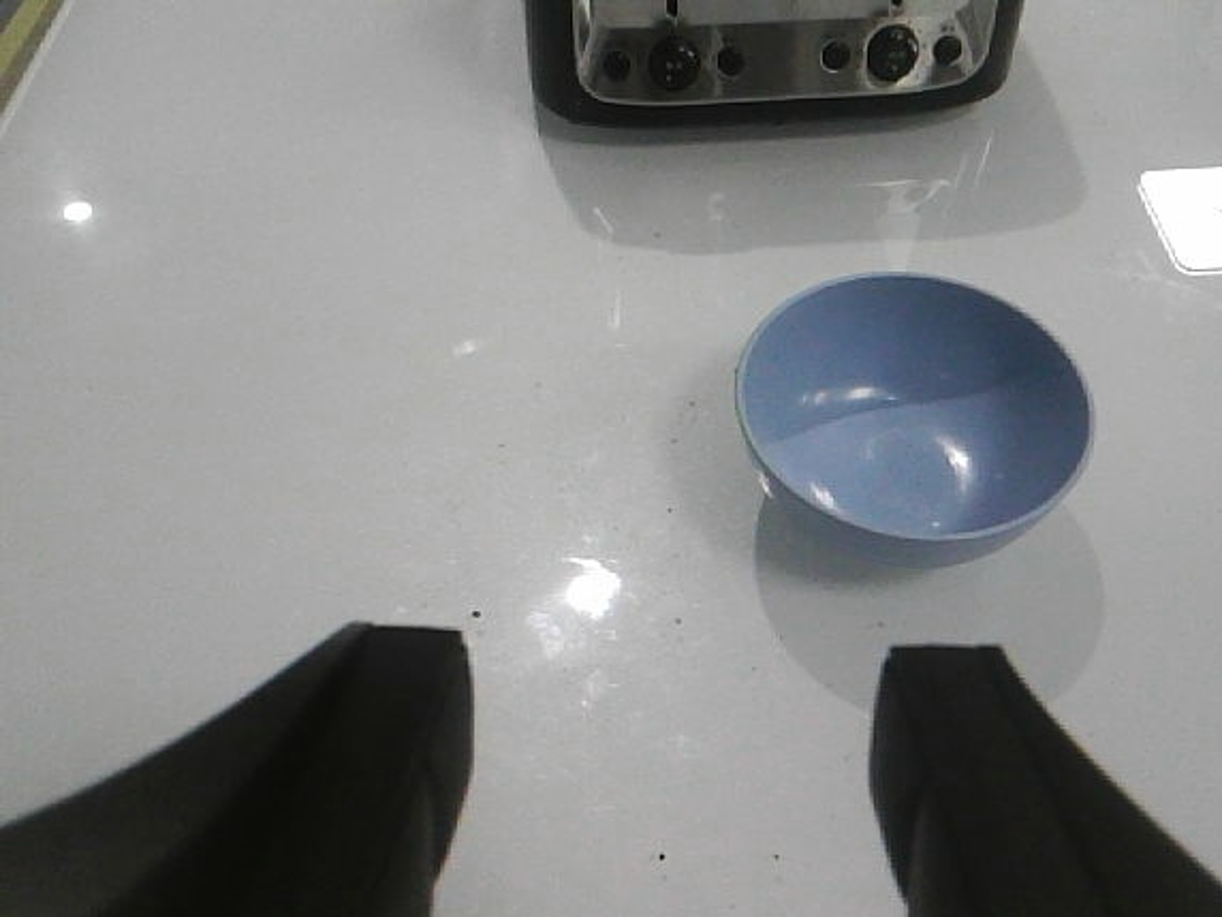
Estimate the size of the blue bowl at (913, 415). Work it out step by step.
Actual size ~ 13.1 cm
Edges: (740, 420), (1090, 420)
Apparent size = 1090 - 740 = 350 px
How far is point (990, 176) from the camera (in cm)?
56.6
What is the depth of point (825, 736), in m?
0.373
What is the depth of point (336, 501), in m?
0.437
